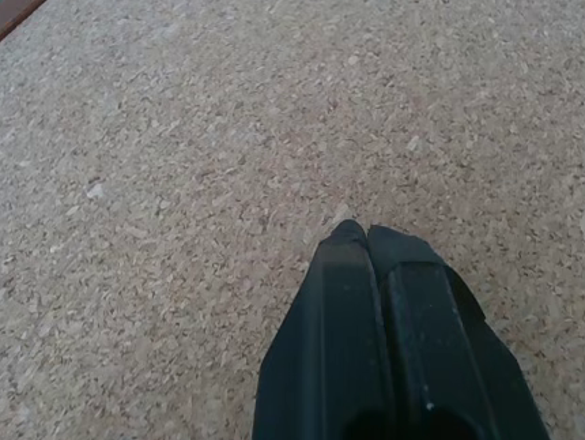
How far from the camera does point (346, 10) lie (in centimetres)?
16.1

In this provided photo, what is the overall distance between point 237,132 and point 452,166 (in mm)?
54

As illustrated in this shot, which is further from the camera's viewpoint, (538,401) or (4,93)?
(4,93)

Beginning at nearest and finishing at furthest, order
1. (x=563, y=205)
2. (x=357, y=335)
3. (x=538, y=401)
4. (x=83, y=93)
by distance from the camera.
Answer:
(x=357, y=335)
(x=538, y=401)
(x=563, y=205)
(x=83, y=93)

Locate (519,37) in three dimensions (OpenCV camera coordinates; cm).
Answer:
(6.1, -4.9, 13.9)

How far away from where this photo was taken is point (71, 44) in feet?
0.586

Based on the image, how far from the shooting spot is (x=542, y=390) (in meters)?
0.087

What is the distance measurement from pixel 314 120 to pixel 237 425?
0.075m

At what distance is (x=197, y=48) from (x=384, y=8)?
0.058 metres

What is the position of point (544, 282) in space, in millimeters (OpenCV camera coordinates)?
(47, 12, 98)

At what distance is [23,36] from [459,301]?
0.180m

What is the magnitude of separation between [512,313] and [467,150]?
41mm

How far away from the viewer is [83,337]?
0.361ft

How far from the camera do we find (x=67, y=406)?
102 mm

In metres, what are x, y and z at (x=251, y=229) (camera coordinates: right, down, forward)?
(-0.009, 0.002, 0.118)

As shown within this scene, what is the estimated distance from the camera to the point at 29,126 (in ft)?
0.511

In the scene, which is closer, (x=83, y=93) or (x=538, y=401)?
(x=538, y=401)

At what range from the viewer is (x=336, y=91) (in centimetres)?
13.9

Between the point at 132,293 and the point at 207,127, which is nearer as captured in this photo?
the point at 132,293

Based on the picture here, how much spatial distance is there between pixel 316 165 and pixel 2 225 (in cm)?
7.8

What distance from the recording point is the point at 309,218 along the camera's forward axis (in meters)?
0.116

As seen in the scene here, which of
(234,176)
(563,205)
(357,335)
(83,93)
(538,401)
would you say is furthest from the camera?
(83,93)

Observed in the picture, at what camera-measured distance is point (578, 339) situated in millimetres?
90
